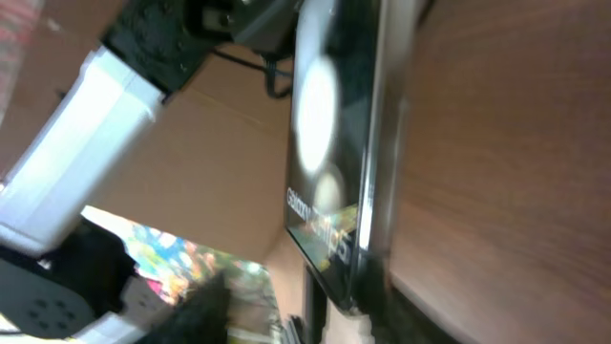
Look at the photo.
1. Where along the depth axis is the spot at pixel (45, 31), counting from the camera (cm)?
About 69.2 centimetres from the camera.
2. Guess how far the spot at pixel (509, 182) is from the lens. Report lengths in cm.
The camera is 33.1 centimetres from the spot at pixel (509, 182).
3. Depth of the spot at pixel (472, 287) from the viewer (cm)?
32.3 centimetres or so.
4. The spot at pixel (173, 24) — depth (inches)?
It's roughly 8.2 inches from the lens.
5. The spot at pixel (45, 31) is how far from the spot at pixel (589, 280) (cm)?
~100.6 centimetres
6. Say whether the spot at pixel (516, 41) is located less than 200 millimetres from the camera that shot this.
no
